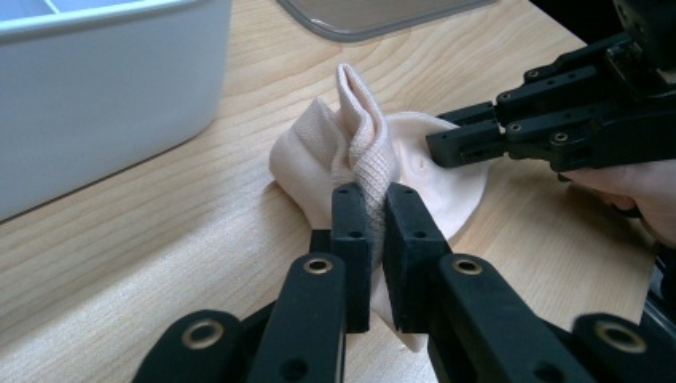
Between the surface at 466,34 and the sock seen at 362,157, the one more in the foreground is the sock seen at 362,157.
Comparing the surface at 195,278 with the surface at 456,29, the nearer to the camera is the surface at 195,278.
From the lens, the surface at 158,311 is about 12.9 cm away.
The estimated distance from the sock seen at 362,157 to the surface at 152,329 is 10.0 cm.
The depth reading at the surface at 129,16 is 9.7 cm.
